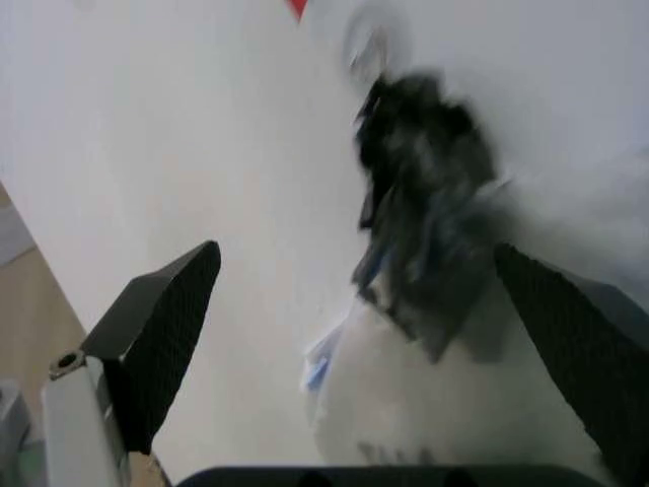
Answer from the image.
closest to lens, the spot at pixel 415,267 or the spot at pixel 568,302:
The spot at pixel 568,302
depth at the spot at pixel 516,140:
160 millimeters
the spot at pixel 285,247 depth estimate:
282 millimeters
